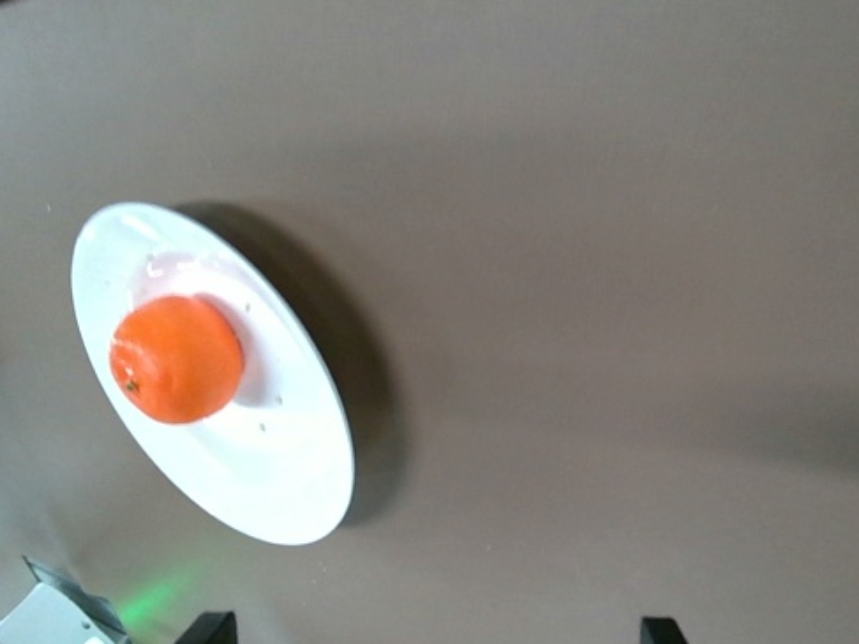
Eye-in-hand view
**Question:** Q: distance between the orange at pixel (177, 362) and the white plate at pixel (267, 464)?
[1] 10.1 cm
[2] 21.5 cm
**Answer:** [1] 10.1 cm

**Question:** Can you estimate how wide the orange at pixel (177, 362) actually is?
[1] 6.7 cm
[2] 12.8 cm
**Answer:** [1] 6.7 cm

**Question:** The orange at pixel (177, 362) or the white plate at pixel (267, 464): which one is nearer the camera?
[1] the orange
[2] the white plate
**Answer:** [1] the orange

